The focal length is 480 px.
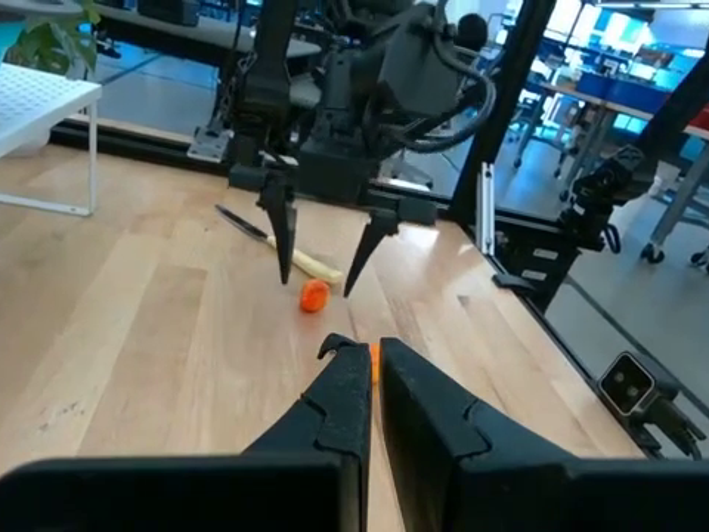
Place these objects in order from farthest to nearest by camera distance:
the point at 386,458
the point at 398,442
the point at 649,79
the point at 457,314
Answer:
the point at 649,79
the point at 457,314
the point at 386,458
the point at 398,442

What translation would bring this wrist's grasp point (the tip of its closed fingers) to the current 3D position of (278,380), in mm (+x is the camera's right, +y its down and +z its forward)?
(-62, 67, 249)

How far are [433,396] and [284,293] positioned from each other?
0.405m

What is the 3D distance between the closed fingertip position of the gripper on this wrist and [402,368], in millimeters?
22

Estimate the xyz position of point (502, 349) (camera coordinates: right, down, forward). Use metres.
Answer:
(0.149, 0.084, 0.490)

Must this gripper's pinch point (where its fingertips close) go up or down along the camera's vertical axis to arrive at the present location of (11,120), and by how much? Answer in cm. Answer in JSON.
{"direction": "up", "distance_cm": 11.6}

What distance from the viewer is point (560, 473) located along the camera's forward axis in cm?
3.8

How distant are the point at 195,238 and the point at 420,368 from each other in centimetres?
47.4

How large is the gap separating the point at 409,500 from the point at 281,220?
0.355 metres

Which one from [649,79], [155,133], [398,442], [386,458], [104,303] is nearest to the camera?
[398,442]

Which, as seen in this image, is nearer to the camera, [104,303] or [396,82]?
[396,82]

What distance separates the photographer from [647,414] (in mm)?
412

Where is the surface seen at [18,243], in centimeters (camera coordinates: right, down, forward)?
(-31.1, -2.1, 42.2)

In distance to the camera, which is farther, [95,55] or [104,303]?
[95,55]

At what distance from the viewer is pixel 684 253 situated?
4.533 m

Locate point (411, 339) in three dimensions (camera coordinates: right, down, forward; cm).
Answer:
(5.3, 7.0, 46.0)

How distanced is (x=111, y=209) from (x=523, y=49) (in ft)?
1.974

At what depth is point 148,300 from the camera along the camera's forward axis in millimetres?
400

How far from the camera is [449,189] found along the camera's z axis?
87.1 cm

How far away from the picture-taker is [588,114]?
183.59 inches

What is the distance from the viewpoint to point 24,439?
25.6 cm

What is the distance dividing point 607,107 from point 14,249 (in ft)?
16.109

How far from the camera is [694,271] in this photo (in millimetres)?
4125

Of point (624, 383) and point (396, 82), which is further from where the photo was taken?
point (624, 383)

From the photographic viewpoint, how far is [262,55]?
24.70 inches

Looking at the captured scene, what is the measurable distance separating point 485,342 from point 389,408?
0.423m

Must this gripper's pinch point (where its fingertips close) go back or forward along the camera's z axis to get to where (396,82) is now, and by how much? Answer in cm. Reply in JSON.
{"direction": "forward", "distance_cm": 22.1}
